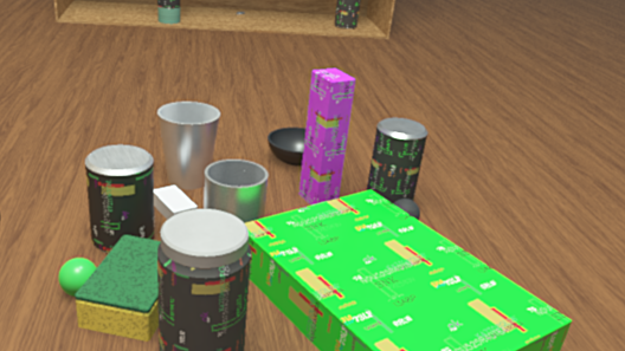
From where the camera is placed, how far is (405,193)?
837mm

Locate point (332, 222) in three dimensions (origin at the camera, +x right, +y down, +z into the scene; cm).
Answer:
(2.2, 5.5, 71.4)

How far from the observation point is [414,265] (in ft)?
2.144

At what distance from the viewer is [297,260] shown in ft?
2.092

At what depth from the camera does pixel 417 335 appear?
0.553 metres

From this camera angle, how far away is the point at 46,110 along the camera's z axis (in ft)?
3.504

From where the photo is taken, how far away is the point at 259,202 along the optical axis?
73.1 cm

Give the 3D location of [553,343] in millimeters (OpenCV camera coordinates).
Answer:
(227, 159, 595)

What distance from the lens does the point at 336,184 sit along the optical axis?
0.852 metres

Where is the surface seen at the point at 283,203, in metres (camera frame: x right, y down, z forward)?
(-0.040, 0.040, 0.857)

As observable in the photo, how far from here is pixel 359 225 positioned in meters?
0.716

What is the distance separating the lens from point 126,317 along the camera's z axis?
57.3cm
